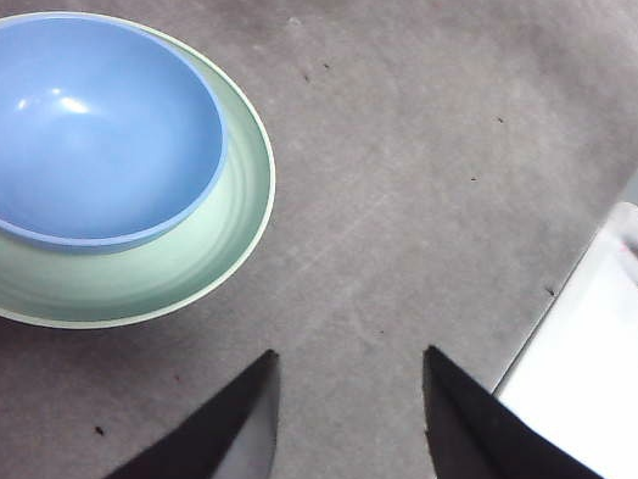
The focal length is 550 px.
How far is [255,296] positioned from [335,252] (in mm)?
63

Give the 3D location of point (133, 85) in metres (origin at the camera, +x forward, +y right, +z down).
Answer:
(0.326, -0.106, -0.088)

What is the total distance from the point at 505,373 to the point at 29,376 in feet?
0.93

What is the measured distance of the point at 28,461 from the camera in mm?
265

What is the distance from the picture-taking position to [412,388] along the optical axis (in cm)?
34.5

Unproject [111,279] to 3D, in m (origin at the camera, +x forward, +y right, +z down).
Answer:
(0.294, -0.107, 0.021)

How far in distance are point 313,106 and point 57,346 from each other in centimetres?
23.3

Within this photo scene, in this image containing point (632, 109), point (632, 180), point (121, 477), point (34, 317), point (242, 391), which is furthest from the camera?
point (632, 109)

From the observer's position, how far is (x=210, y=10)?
41.6cm

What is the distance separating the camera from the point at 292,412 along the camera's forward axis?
0.32m

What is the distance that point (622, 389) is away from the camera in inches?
15.70

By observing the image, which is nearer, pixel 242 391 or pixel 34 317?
pixel 242 391

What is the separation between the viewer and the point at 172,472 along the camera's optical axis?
7.8cm

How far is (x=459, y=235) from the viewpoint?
0.41 meters

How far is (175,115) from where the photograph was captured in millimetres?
329

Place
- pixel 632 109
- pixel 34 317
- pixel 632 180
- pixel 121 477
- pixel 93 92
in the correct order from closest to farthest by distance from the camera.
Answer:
pixel 121 477
pixel 34 317
pixel 93 92
pixel 632 180
pixel 632 109

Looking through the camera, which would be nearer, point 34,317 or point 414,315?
point 34,317

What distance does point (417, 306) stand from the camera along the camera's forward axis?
0.37 metres

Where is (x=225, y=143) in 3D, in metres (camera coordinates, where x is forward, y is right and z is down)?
(0.307, -0.051, -0.053)

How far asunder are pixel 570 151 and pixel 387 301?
0.854ft

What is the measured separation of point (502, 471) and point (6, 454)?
26.1 centimetres

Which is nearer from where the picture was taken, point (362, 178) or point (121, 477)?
point (121, 477)

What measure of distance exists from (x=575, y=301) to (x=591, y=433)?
0.10m
